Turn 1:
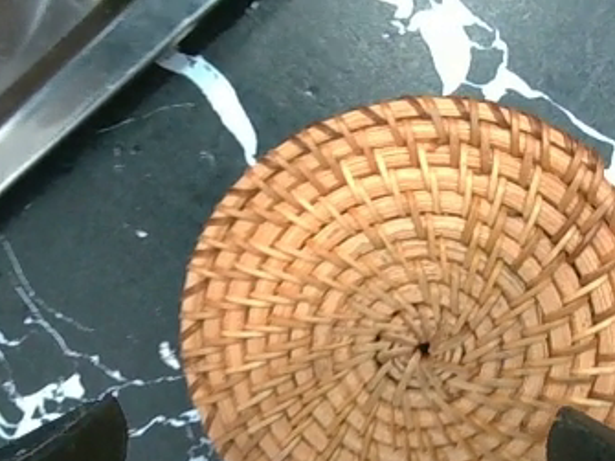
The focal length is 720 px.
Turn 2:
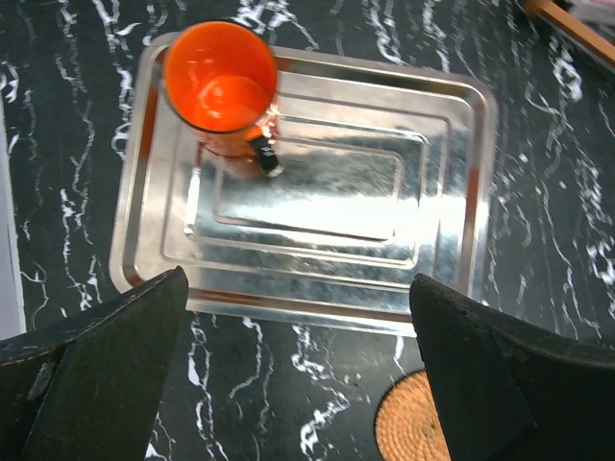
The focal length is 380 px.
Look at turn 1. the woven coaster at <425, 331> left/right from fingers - right 2.0 centimeters
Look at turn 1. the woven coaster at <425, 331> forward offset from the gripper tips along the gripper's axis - 1.9 centimeters
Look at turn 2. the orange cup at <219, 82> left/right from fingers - left 7.7 centimeters
